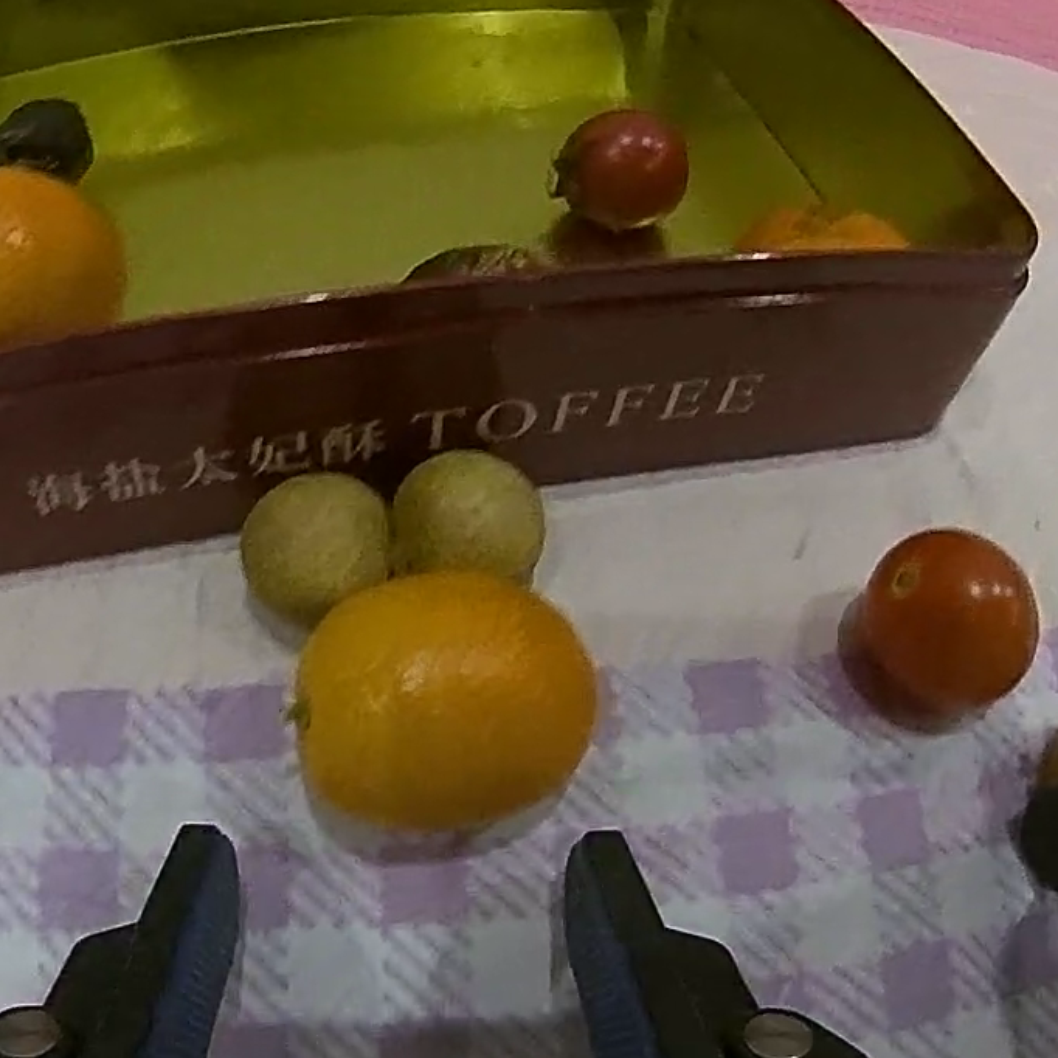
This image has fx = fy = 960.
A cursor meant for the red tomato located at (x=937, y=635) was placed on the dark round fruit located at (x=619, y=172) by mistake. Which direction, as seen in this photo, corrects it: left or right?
right
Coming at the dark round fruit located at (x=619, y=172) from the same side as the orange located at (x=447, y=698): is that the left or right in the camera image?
left
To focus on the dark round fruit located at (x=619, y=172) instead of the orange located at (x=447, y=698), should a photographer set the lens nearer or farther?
farther
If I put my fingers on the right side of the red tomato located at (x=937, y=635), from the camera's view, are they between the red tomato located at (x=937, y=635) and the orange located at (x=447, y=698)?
no
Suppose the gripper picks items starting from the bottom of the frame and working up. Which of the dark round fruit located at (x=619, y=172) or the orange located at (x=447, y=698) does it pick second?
the dark round fruit
